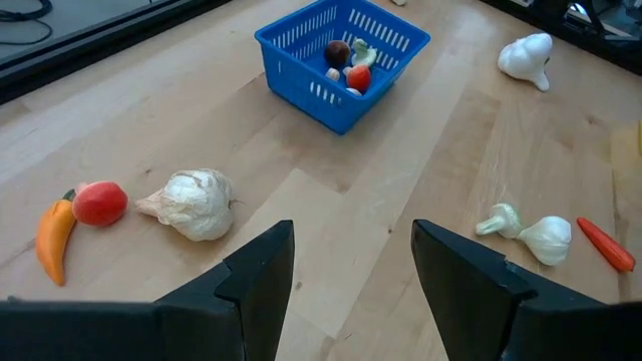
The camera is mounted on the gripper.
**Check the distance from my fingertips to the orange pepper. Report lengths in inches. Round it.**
About 7 inches.

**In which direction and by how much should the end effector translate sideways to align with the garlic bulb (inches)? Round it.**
3 inches left.

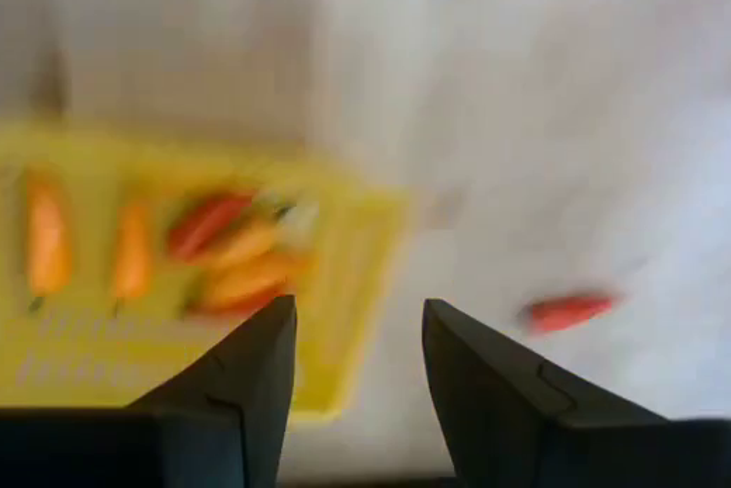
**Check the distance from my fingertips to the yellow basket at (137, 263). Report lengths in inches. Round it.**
About 5 inches.

